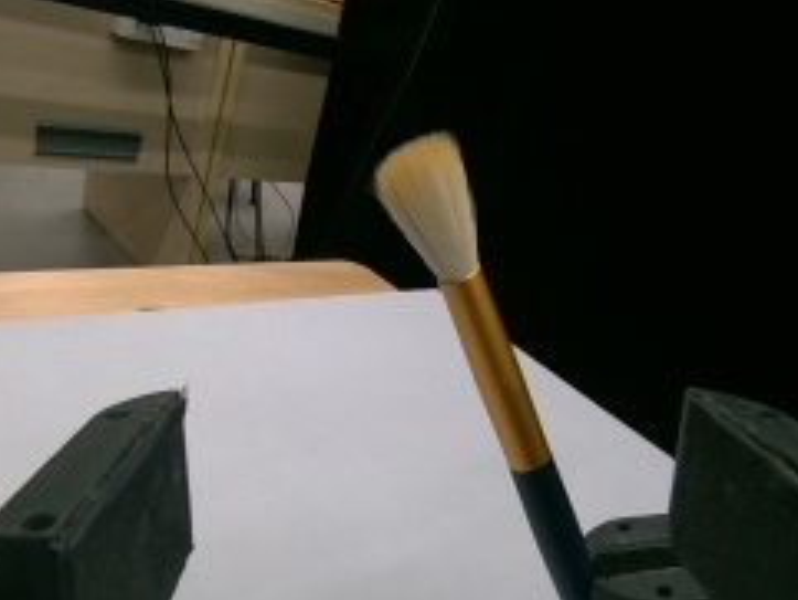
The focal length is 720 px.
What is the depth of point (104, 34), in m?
1.326
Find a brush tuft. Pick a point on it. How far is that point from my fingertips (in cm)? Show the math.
Where the fingertips would meet: at (419, 442), depth ≈ 11.4 cm
Brush tuft: at (422, 187), depth ≈ 9.4 cm
Ahead = object depth - fingertip depth = 9.4 - 11.4 = -2.0 cm
Right of the fingertips ≈ -0.1 cm
Down from the fingertips ≈ -3.5 cm
Total distance = √(ahead² + right² + down²) = √((-2.0)² + (-0.1)² + (-3.5)²) = 4.0 cm
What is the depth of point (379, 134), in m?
1.416
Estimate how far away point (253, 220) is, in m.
1.910
